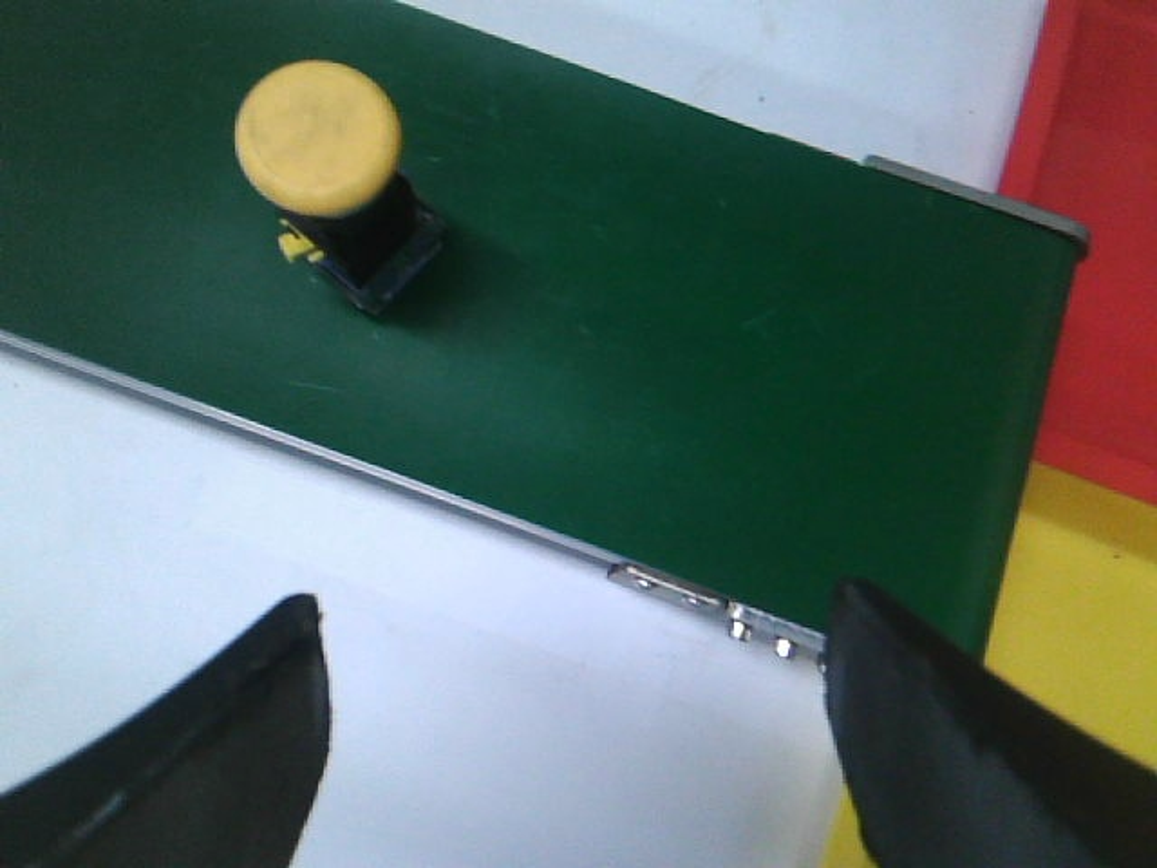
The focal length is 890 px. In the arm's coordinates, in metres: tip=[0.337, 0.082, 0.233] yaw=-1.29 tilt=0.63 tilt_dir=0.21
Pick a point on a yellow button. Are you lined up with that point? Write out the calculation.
Yellow button: at (335, 176)
Where the gripper would land if lowered vertically: (565, 656)
Offset right in the picture ≈ -0.053 m
Offset up in the picture ≈ 0.105 m
Picture right, in the arm's axes = (cos(yaw), sin(yaw)) = (cos(-1.29), sin(-1.29)) = (0.277, -0.961)
Picture up, in the arm's axes = (-sin(yaw), cos(yaw)) = (0.961, 0.277)
Move = offset right * picture right + offset up * picture up = -0.053 * (0.277, -0.961) + 0.105 * (0.961, 0.277) = (0.086, 0.080) m
Target = tip + move = (0.337, 0.082) + (0.086, 0.080) = (0.423, 0.162) m
Distance to move = sqrt(0.086^2 + 0.080^2) = 0.117 m
Lined up (within 0.02 m)? 0.117 >= 0.02, so no
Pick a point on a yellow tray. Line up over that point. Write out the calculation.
Yellow tray: at (1085, 653)
Where the gripper would land if lowered vertically: (565, 656)
Offset right in the picture ≈ 0.189 m
Offset up in the picture ≈ -0.002 m
Picture right, in the arm's axes = (cos(yaw), sin(yaw)) = (cos(-1.29), sin(-1.29)) = (0.277, -0.961)
Picture up, in the arm's axes = (-sin(yaw), cos(yaw)) = (0.961, 0.277)
Move = offset right * picture right + offset up * picture up = 0.189 * (0.277, -0.961) + (-0.002) * (0.961, 0.277) = (0.050, -0.182) m
Target = tip + move = (0.337, 0.082) + (0.050, -0.182) = (0.387, -0.100) m
Distance to move = sqrt(0.050^2 + (-0.182)^2) = 0.189 m
Lined up before the move (within 0.02 m)? 0.189 >= 0.02, so no
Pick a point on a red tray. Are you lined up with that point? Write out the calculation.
Red tray: at (1103, 254)
Where the gripper would land if lowered vertically: (565, 656)
Offset right in the picture ≈ 0.220 m
Offset up in the picture ≈ 0.153 m
Picture right, in the arm's axes = (cos(yaw), sin(yaw)) = (cos(-1.29), sin(-1.29)) = (0.277, -0.961)
Picture up, in the arm's axes = (-sin(yaw), cos(yaw)) = (0.961, 0.277)
Move = offset right * picture right + offset up * picture up = 0.220 * (0.277, -0.961) + 0.153 * (0.961, 0.277) = (0.208, -0.169) m
Target = tip + move = (0.337, 0.082) + (0.208, -0.169) = (0.545, -0.087) m
Distance to move = sqrt(0.208^2 + (-0.169)^2) = 0.268 m
Lined up (within 0.02 m)? 0.268 >= 0.02, so no
